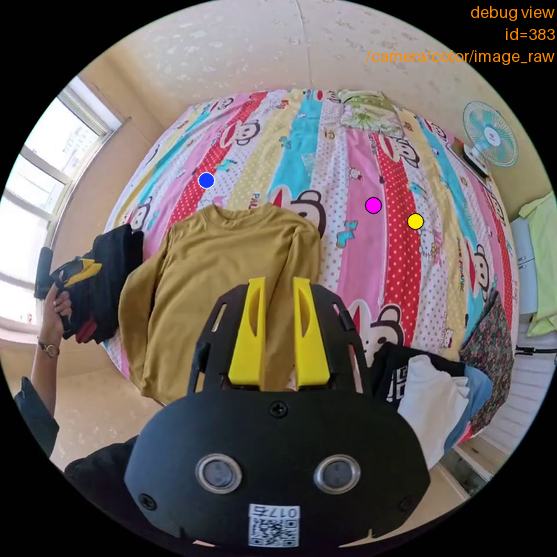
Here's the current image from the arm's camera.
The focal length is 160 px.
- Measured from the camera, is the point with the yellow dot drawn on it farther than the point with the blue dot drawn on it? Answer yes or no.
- No
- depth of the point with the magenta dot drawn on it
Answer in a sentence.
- The depth of the point with the magenta dot drawn on it is 0.353m.
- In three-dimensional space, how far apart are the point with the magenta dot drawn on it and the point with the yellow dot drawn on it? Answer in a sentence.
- Straight-line distance, the point with the magenta dot drawn on it to the point with the yellow dot drawn on it: 0.126m.
